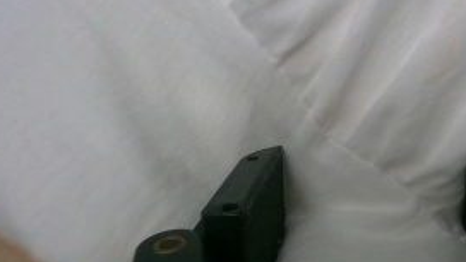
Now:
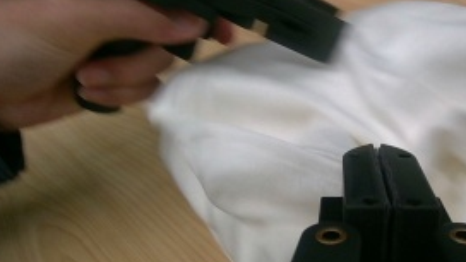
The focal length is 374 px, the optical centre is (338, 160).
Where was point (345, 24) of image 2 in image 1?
moved
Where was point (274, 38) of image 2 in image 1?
moved
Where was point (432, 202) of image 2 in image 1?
on the gripper
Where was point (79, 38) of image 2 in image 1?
out of view
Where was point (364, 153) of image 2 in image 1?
moved
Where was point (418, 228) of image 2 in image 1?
on the gripper
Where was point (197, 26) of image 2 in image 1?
moved
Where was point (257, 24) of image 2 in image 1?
moved
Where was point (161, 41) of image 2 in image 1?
out of view
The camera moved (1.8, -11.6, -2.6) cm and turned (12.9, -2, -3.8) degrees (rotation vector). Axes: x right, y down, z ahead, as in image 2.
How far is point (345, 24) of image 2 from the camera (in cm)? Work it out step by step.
Match in image 1: it moved, so can't triangulate
Estimated depth ~ 17.9 cm
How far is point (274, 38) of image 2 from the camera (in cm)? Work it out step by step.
Match in image 1: it moved, so can't triangulate
Estimated depth ~ 17.8 cm
